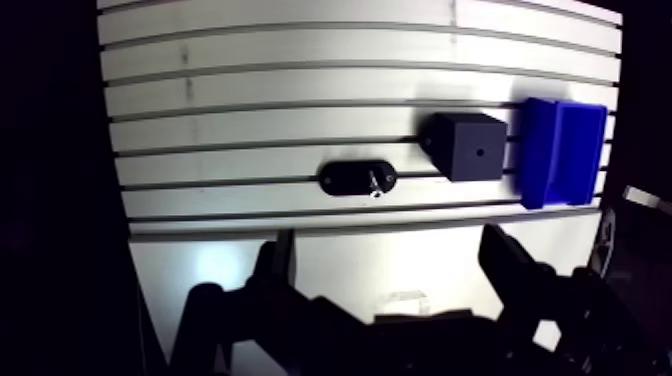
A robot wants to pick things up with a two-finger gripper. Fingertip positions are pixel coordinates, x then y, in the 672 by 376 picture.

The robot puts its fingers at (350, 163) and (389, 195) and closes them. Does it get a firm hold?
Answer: Yes

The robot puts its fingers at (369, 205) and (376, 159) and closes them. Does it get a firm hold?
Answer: Yes

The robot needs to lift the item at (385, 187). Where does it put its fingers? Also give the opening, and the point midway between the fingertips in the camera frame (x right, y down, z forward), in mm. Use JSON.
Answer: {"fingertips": [[364, 158], [366, 207]], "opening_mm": 68, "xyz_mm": [57, -11, 500]}

